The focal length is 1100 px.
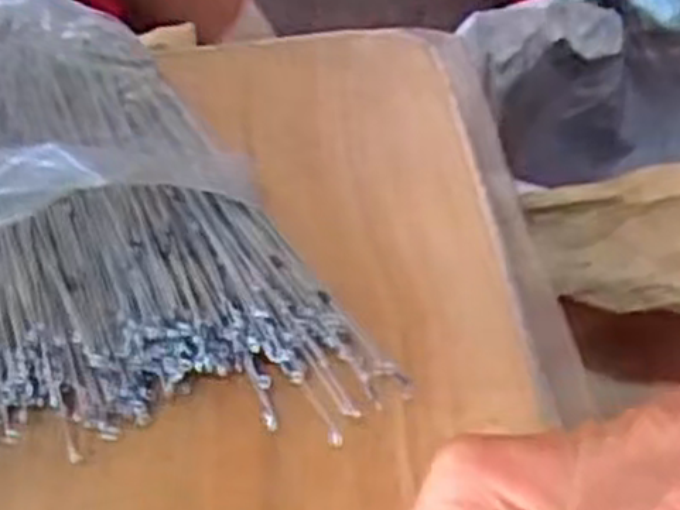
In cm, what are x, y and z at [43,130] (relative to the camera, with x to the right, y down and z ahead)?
(-10.9, -4.6, 40.5)

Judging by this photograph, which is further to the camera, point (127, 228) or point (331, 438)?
point (127, 228)

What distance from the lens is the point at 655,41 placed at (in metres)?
0.748

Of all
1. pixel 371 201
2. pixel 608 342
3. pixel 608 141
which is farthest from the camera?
pixel 608 141

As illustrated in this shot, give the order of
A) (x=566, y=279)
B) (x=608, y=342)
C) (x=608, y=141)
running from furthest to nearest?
(x=608, y=141) → (x=608, y=342) → (x=566, y=279)

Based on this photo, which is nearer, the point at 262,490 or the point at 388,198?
the point at 262,490

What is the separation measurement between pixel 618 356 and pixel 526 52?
0.200 meters

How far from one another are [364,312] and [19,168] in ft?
0.392

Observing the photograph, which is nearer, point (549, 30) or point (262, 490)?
point (262, 490)

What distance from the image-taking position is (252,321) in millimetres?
337

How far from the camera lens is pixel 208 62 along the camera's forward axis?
18.26 inches

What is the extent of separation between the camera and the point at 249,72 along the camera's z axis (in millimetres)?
456

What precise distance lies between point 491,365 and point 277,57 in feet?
0.611

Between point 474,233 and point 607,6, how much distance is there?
41.2 centimetres

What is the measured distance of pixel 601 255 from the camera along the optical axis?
0.475m

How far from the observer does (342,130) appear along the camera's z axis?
0.428 metres

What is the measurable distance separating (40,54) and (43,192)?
0.098m

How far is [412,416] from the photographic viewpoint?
32.9 cm

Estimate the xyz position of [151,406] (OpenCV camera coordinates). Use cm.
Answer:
(-5.7, 4.6, 33.2)

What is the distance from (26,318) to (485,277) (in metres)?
0.147

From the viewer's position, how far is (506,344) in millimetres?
344

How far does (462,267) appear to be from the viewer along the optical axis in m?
0.369

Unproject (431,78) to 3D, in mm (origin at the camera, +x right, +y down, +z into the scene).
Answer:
(37, -72, 447)
